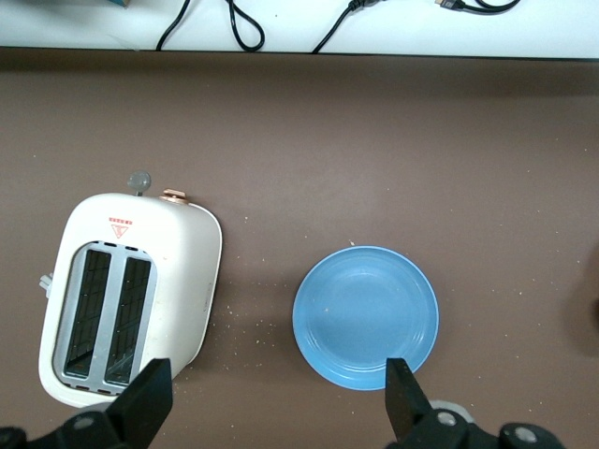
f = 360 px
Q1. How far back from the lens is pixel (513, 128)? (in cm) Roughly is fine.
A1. 52 centimetres.

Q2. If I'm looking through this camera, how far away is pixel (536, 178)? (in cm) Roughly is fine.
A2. 52 centimetres.

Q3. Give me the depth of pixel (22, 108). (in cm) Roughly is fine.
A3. 52 centimetres.

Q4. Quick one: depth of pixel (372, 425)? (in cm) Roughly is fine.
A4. 52 centimetres.

